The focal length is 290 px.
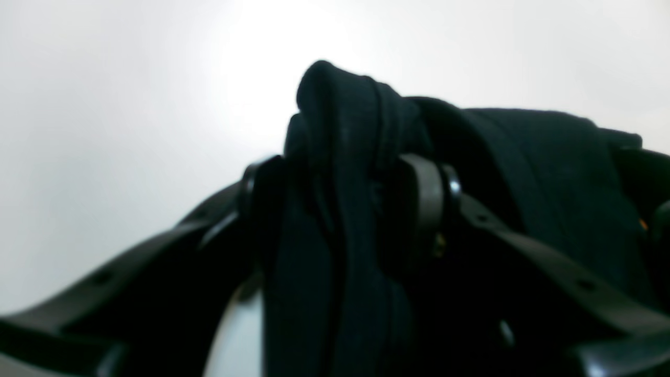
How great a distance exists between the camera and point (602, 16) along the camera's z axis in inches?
8.02
